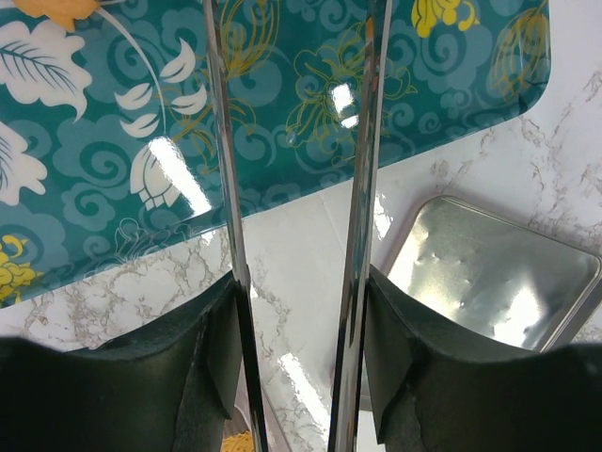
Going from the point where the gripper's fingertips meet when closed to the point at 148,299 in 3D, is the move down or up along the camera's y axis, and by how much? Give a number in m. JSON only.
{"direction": "down", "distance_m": 0.031}

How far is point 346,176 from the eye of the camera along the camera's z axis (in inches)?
8.64

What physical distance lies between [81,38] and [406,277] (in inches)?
9.64

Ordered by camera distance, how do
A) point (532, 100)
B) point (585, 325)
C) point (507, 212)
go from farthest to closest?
point (585, 325), point (507, 212), point (532, 100)

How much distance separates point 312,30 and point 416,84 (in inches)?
2.68

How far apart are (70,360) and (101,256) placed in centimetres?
21.1

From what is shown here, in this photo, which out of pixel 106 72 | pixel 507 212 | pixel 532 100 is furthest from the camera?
pixel 507 212

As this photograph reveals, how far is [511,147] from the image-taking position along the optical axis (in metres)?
0.245

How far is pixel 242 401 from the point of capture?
26.5 cm

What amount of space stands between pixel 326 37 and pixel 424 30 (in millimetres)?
56

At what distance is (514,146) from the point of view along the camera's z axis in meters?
0.245

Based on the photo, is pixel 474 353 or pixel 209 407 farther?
pixel 209 407

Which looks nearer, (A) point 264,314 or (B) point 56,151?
(B) point 56,151

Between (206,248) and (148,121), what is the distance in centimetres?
8.4

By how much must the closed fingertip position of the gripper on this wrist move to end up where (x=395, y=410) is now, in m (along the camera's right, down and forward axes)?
(0.023, 0.025, -0.062)

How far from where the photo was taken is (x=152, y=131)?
206 millimetres

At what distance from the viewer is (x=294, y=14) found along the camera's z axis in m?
0.194

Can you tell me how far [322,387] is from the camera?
0.301m

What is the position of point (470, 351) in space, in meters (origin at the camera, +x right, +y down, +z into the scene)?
(0.030, 0.022, 0.066)

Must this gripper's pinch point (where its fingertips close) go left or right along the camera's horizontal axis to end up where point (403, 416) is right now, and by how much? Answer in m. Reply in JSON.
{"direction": "right", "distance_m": 0.023}

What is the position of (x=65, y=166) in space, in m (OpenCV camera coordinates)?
(-0.136, -0.035, 0.206)

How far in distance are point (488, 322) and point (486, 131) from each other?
0.510 ft

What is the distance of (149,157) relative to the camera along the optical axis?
0.692 feet

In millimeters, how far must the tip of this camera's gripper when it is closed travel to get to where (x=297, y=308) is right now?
126

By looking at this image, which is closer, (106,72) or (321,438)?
(106,72)

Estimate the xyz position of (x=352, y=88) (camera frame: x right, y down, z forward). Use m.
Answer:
(0.026, -0.080, 0.213)

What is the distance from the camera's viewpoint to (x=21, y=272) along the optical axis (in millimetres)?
226
